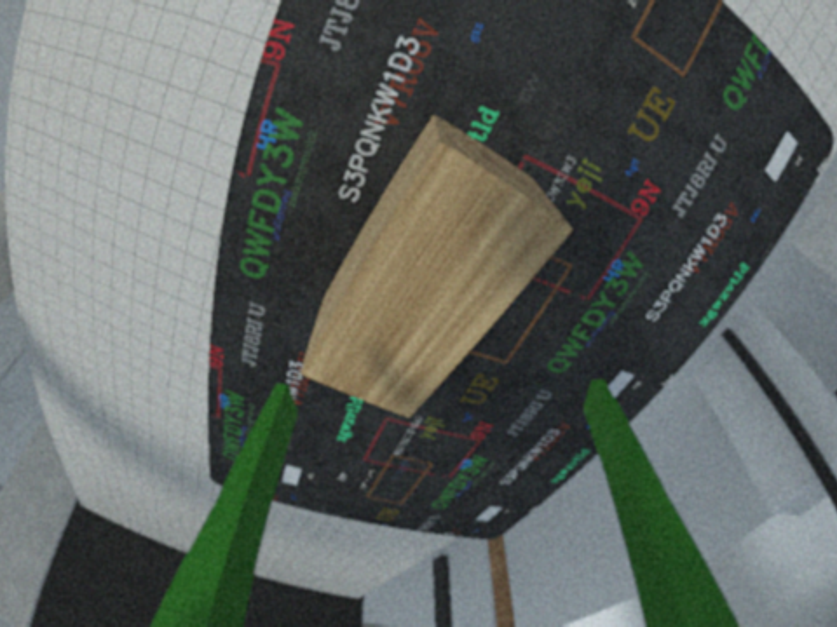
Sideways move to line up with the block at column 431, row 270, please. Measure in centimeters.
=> left 0.3 cm
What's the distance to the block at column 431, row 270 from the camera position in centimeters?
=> 15.8 cm
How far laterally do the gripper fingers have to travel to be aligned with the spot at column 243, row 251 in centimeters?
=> left 11.3 cm
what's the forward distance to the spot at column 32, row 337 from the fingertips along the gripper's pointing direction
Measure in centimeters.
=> 11.3 cm
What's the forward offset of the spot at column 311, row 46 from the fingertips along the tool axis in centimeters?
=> 11.6 cm
